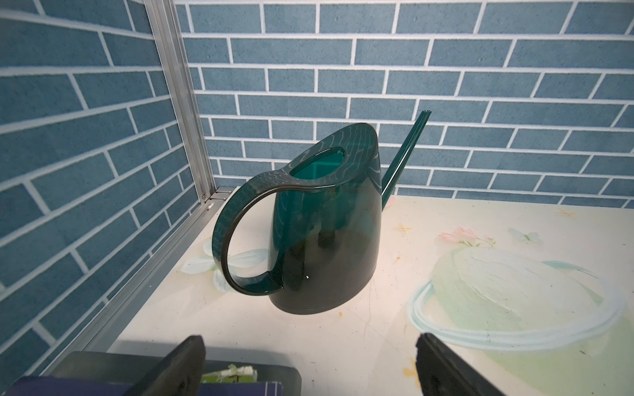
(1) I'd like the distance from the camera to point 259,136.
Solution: It's 46.3 cm away.
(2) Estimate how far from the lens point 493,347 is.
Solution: Depth: 21.6 cm.
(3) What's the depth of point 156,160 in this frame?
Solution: Its depth is about 37.9 cm.
